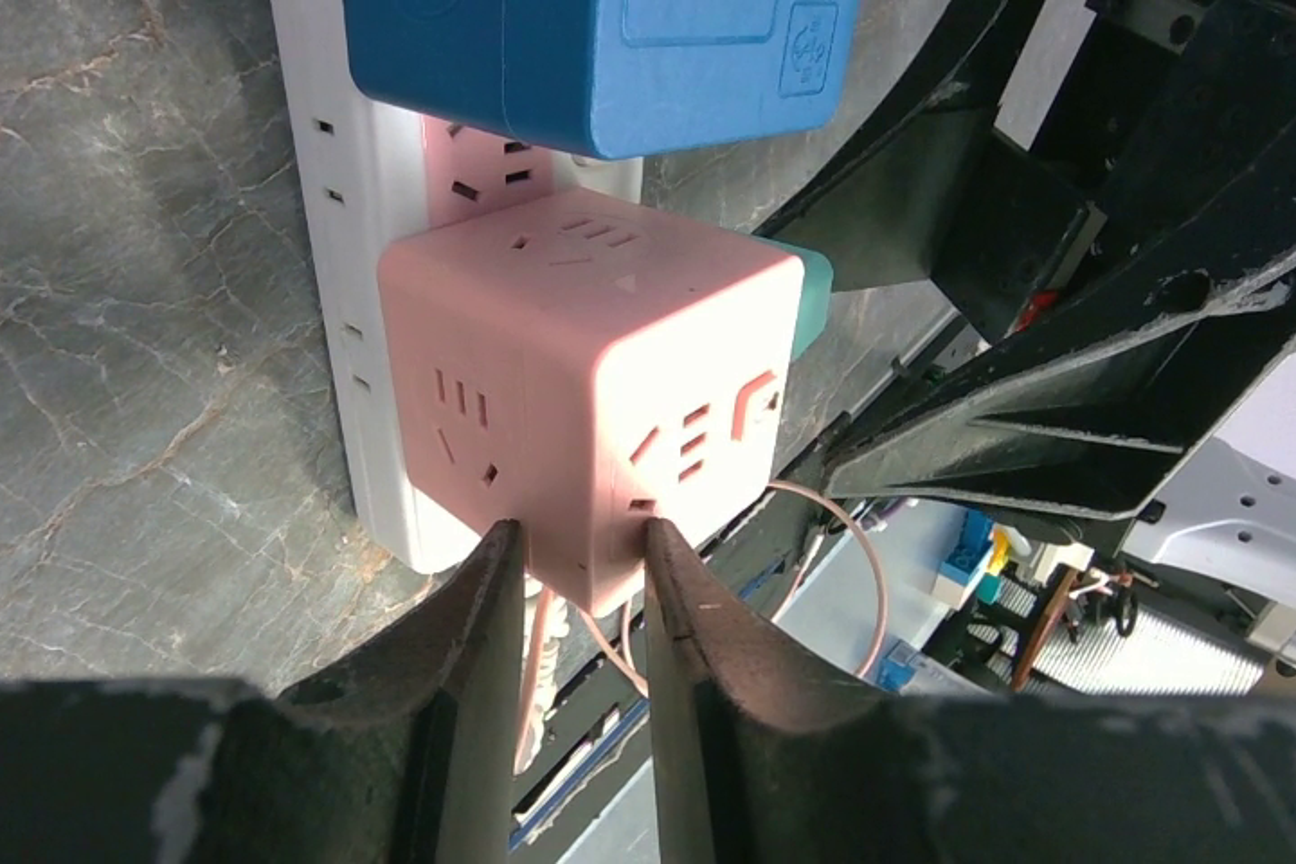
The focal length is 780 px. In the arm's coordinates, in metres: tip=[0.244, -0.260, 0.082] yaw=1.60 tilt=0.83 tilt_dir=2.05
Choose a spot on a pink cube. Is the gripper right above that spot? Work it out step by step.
Pink cube: pixel (593, 315)
Going straight down, the gripper lands at: (364, 393)
Gap right in the picture ≈ 0.000 m
Gap up in the picture ≈ 0.045 m
Picture right, in the arm's axes = (cos(yaw), sin(yaw)) = (cos(1.60), sin(1.60)) = (-0.029, 1.000)
Picture up, in the arm's axes = (-sin(yaw), cos(yaw)) = (-1.000, -0.029)
Move = gap right × picture right + gap up × picture up = 0.000 × (-0.029, 1.000) + 0.045 × (-1.000, -0.029) = (-0.045, -0.001) m
New position = tip + move = (0.244, -0.260) + (-0.045, -0.001) = (0.199, -0.261) m
Distance to move = √((-0.045)² + (-0.001)²) = 0.045 m
Lined up (within 0.02 m)? 0.045 ≥ 0.02, so no
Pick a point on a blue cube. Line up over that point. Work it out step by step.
Blue cube: pixel (614, 80)
Going straight down, the gripper lands at: (364, 393)
Gap right in the picture ≈ -0.007 m, ignoring height (the point only appears right of the landing spot because of the viewpoint)
Gap up in the picture ≈ 0.081 m
Picture right, in the arm's axes = (cos(yaw), sin(yaw)) = (cos(1.60), sin(1.60)) = (-0.029, 1.000)
Picture up, in the arm's axes = (-sin(yaw), cos(yaw)) = (-1.000, -0.029)
Move = gap right × picture right + gap up × picture up = -0.007 × (-0.029, 1.000) + 0.081 × (-1.000, -0.029) = (-0.081, -0.009) m
New position = tip + move = (0.244, -0.260) + (-0.081, -0.009) = (0.163, -0.269) m
Distance to move = √((-0.081)² + (-0.009)²) = 0.081 m
Lined up before moving (within 0.02 m)? 0.081 ≥ 0.02, so no
